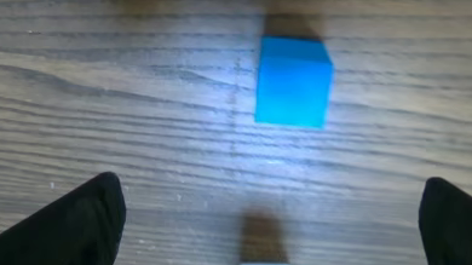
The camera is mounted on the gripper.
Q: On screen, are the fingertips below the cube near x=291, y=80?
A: Yes.
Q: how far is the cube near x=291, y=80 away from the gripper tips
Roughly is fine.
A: Looks like 5 cm.
